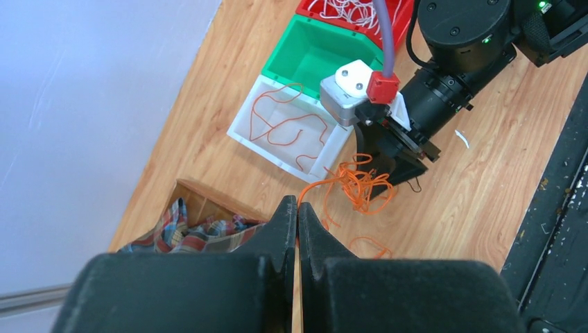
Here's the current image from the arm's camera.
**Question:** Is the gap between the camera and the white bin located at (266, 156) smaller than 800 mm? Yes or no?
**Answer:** Yes.

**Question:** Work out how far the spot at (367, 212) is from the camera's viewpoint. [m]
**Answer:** About 0.484 m.

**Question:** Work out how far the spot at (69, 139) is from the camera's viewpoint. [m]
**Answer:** About 0.542 m.

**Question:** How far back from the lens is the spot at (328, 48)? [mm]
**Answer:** About 554 mm.

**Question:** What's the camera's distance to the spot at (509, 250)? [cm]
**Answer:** About 40.3 cm.

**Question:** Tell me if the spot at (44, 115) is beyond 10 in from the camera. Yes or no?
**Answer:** Yes.

